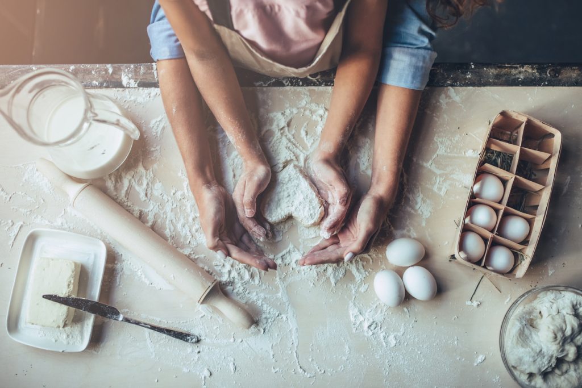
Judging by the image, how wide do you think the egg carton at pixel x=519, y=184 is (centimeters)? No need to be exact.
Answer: 11 centimeters.
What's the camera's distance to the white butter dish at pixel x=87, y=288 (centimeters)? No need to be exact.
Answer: 72 centimeters.
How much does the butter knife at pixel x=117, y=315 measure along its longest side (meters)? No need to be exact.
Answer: 0.23 meters.
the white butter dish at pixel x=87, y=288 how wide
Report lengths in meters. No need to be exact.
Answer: 0.12 meters.
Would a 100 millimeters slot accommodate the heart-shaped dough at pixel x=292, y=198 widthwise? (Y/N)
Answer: Y.
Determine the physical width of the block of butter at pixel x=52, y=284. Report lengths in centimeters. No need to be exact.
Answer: 6 centimeters.
